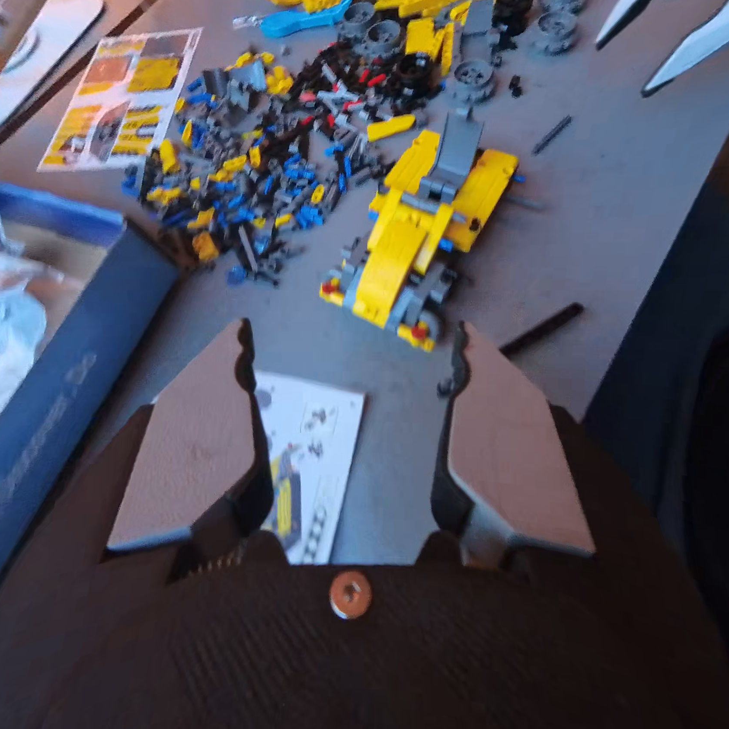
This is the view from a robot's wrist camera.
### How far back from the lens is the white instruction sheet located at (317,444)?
Maybe 8.5 in.

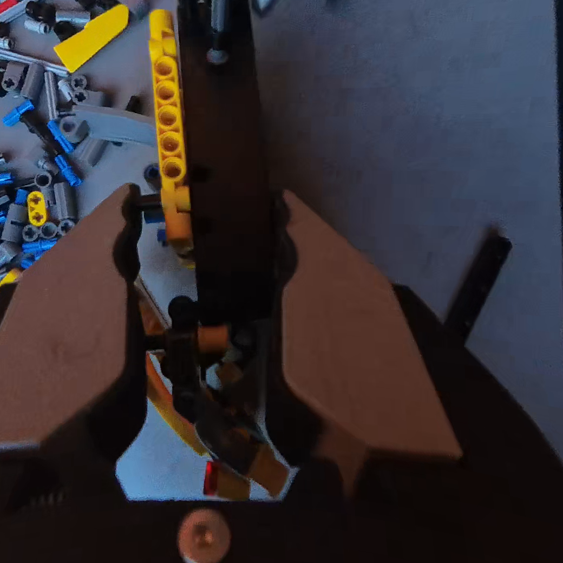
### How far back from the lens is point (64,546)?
Maybe 1.9 in.

